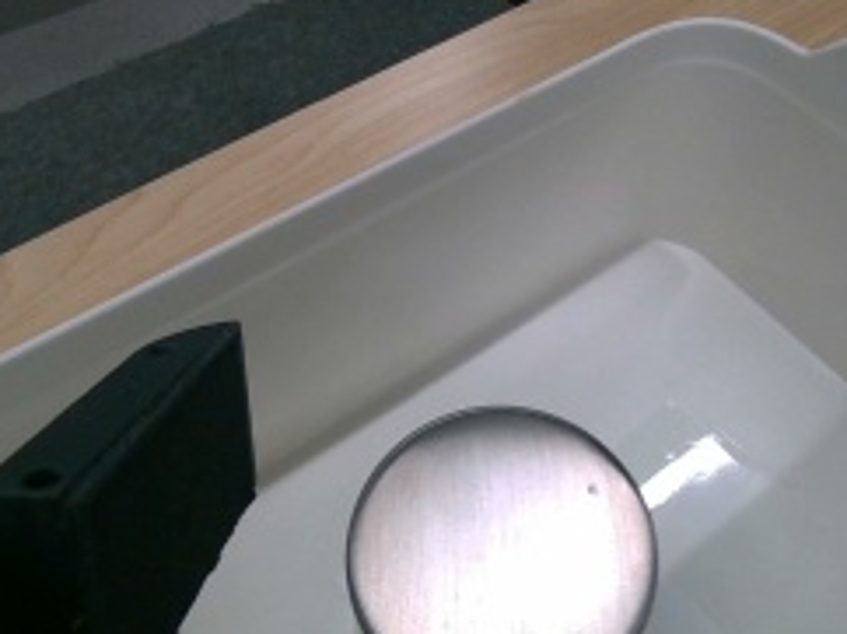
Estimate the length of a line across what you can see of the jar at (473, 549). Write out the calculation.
Physical span ≈ 5.0 cm
Endpoints: (355, 510), (650, 608)
Apparent span = √((650 - 355)² + (608 - 510)²) = 311 px
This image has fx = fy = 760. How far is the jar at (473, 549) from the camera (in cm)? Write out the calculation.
Depth = focal length × physical span / apparent span = 760 × 5.0 / 311 = 12.2 cm
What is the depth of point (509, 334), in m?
0.272
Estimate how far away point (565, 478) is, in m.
0.130
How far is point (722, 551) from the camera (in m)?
0.231
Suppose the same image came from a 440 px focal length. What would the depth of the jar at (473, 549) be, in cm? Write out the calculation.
Depth = focal length × physical span / apparent span = 440 × 5.0 / 311 = 7.1 cm
